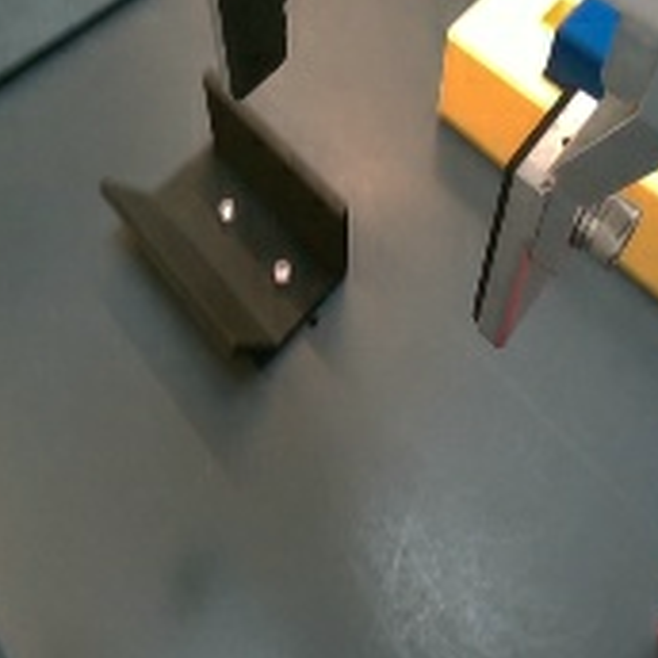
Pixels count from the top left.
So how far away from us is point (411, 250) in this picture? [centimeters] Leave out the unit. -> 36.9
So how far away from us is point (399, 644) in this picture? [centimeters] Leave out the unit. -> 28.0
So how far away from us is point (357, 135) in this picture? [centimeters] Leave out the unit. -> 40.9
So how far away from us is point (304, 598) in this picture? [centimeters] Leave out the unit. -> 28.9
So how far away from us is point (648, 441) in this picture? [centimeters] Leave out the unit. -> 31.8
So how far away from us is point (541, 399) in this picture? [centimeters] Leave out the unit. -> 32.9
